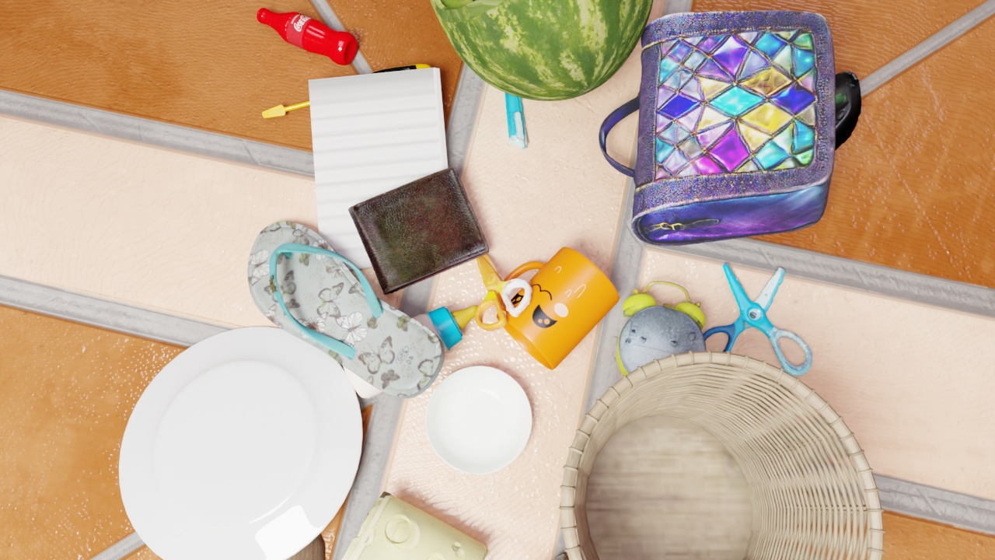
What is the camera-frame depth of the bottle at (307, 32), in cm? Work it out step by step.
Opposite edges: (257, 12), (356, 54)
True span across the view ≈ 12.2 cm
Span in the image = √((356 − 257)² + (54 − 12)²) = 108 px
Focal length ≈ 710 px
Distance from the camera = focal length × true span / span in the image = 710 × 12.2 / 108 = 80.2 cm
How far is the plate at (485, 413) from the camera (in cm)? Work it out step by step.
Opposite edges: (479, 365), (479, 474)
True span across the view ≈ 10.8 cm
Span in the image = 474 − 365 = 109 px
Distance from the camera = focal length × true span / span in the image = 710 × 10.8 / 109 = 70.3 cm
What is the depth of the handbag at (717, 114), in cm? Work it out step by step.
Opposite edges: (599, 128), (835, 128)
True span across the view ≈ 23.5 cm
Span in the image = 835 − 599 = 236 px
Distance from the camera = focal length × true span / span in the image = 710 × 23.5 / 236 = 70.7 cm
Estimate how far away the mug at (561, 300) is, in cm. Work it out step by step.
Opposite edges: (590, 260), (514, 339)
True span across the view ≈ 11.0 cm
Span in the image = √((590 − 514)² + (339 − 260)²) = 110 px
Distance from the camera = focal length × true span / span in the image = 710 × 11.0 / 110 = 71.0 cm
